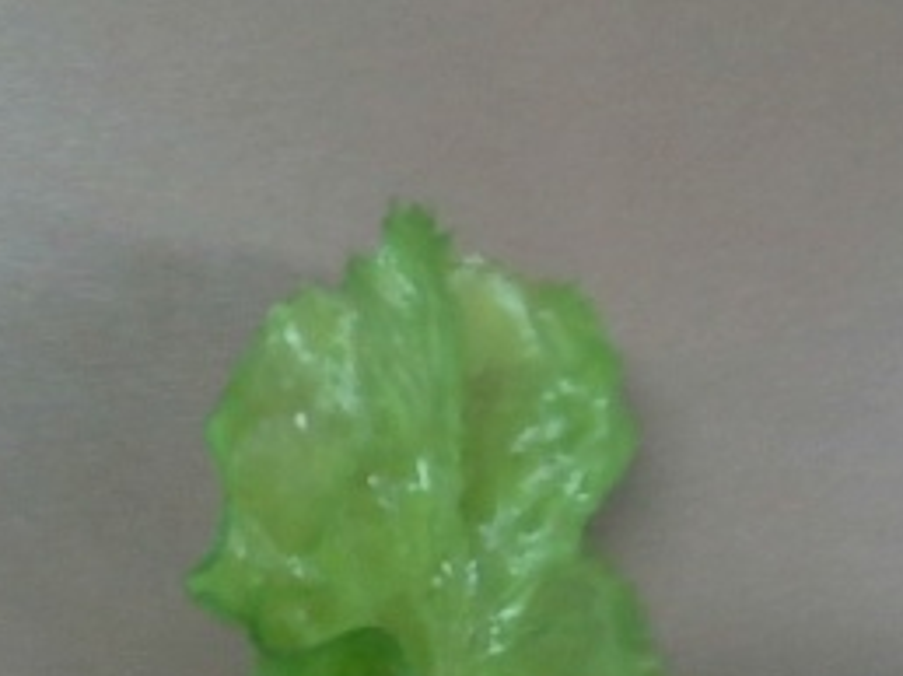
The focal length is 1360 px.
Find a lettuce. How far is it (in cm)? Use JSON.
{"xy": [418, 436], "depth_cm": 15.8}
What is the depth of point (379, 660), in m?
0.154
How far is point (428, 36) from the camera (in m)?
0.230
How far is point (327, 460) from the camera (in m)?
0.157
